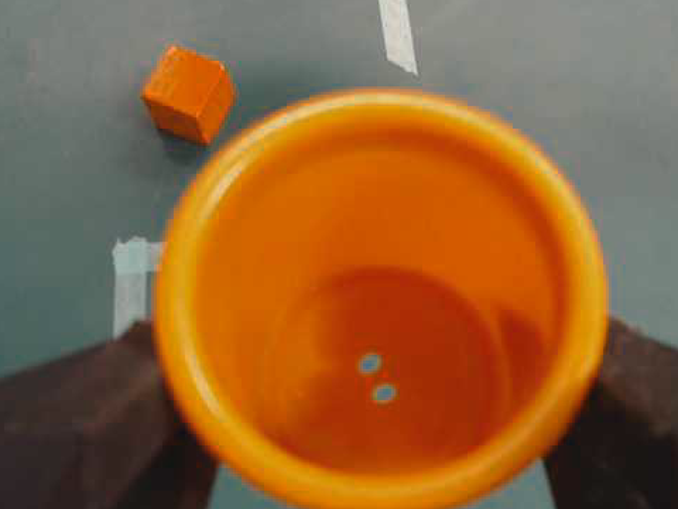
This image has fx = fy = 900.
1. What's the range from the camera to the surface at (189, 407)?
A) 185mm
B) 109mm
B
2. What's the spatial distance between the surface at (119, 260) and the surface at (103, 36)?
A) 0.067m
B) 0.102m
B
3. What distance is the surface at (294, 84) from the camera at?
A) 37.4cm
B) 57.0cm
A
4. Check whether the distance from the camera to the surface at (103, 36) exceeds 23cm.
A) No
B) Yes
B
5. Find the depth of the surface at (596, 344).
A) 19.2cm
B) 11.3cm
B
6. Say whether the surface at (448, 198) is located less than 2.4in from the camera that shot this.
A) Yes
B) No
B
